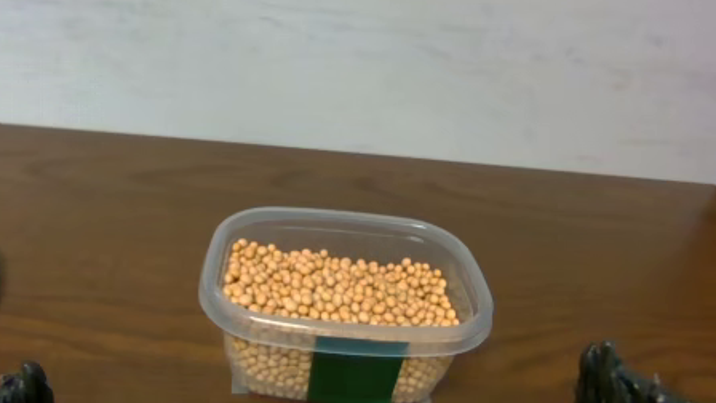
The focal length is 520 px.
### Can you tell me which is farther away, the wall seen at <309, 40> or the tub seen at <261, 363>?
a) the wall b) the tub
a

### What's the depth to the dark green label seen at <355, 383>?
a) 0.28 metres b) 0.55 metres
a

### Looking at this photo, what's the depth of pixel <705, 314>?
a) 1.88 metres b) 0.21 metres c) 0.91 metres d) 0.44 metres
d

